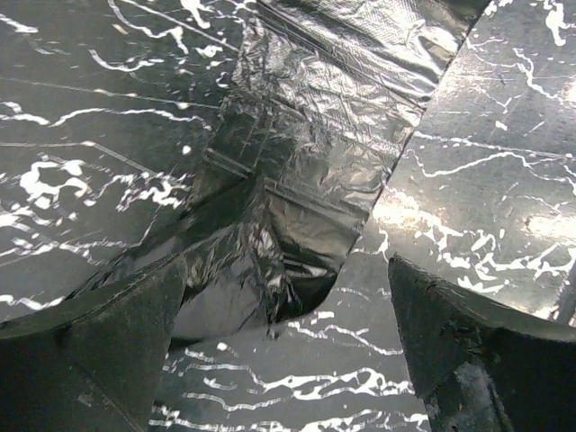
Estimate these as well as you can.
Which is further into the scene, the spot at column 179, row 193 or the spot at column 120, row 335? The farther one is the spot at column 179, row 193.
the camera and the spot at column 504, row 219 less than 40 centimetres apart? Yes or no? Yes.
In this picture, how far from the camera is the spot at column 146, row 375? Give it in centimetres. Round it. I'd estimate 11 centimetres.
